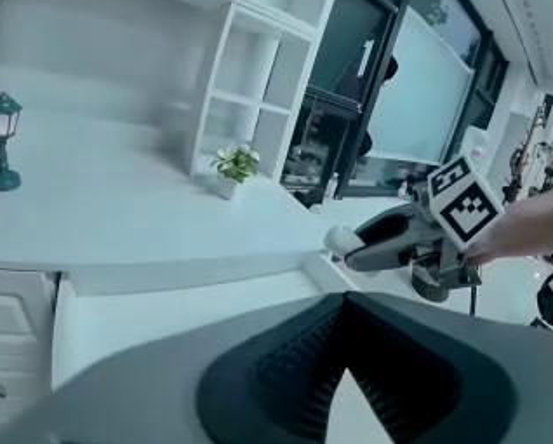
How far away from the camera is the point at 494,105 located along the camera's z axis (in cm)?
262.6

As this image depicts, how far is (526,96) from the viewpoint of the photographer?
2576mm

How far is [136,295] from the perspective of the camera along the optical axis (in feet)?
1.751

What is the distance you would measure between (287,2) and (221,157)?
706mm

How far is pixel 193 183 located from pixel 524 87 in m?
4.507

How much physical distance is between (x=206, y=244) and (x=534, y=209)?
536mm

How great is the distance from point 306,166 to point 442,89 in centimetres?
168.2

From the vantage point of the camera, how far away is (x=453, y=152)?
99.18 inches

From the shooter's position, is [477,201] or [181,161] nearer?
[477,201]

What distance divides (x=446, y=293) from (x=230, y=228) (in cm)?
176.1

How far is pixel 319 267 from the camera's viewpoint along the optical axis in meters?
0.686

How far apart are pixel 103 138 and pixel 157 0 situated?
0.490 metres

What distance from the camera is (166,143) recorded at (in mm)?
899

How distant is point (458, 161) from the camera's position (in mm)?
260

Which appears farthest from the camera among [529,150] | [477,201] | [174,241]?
[529,150]

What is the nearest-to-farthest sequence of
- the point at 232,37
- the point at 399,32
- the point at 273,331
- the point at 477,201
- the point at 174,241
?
the point at 273,331 → the point at 477,201 → the point at 174,241 → the point at 232,37 → the point at 399,32

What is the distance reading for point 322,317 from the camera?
0.098 m

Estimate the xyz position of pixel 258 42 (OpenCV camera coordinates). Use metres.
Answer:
(-0.100, -0.705, 0.904)

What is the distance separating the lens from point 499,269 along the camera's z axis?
2244mm

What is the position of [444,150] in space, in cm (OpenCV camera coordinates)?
(193.3, -78.1, 254.9)

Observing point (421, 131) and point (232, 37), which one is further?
point (421, 131)

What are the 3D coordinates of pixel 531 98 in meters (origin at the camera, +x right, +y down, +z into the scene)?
(4.140, -1.883, 2.707)

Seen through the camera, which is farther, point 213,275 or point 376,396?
point 213,275
